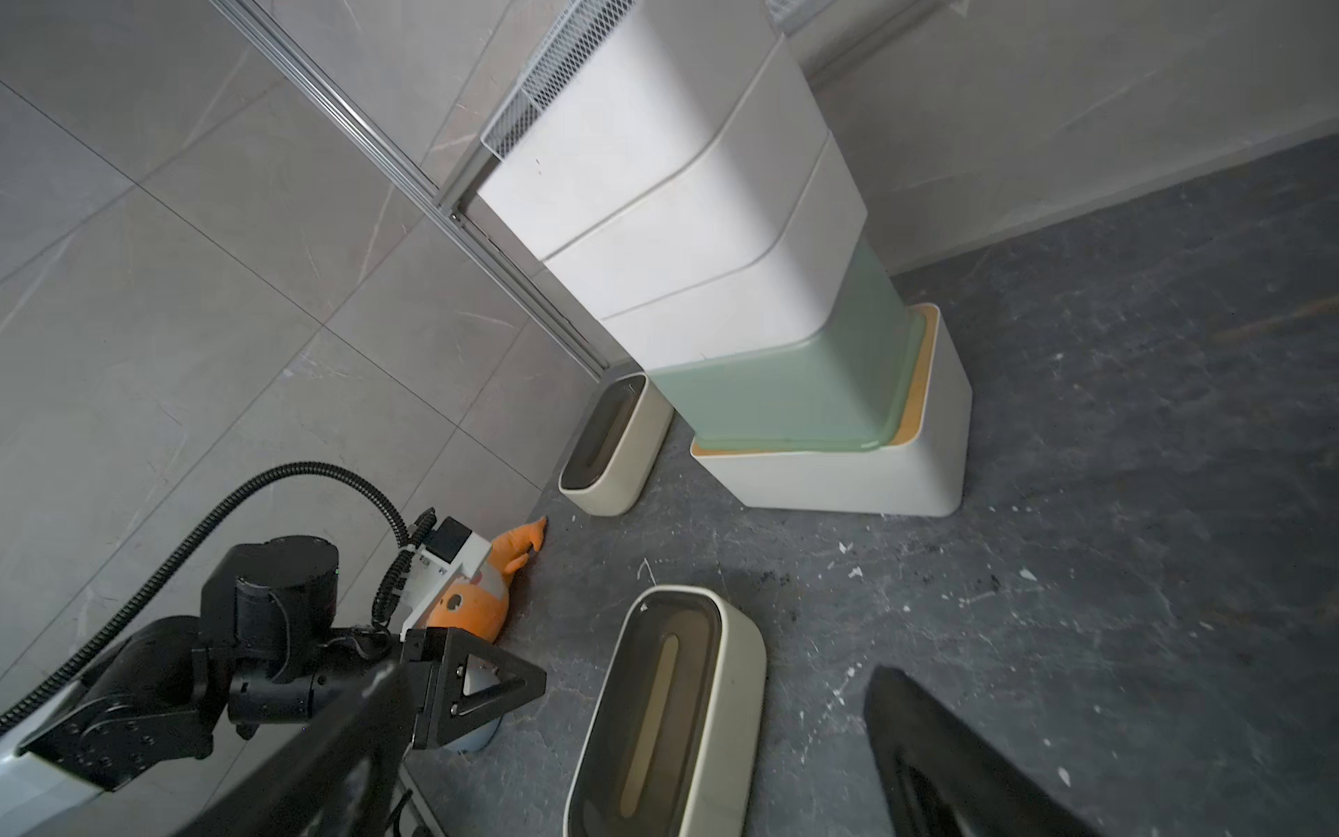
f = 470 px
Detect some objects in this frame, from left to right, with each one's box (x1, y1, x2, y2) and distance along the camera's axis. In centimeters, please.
white storage box: [479, 0, 778, 259]; 20.8 cm
white storage box: [543, 38, 828, 319]; 24.1 cm
white storage box: [559, 372, 674, 516]; 60.7 cm
white storage box: [564, 585, 766, 837]; 33.5 cm
white storage box: [602, 136, 867, 370]; 26.6 cm
green plastic bin: [649, 239, 925, 451]; 30.2 cm
white storage box: [692, 304, 972, 517]; 32.7 cm

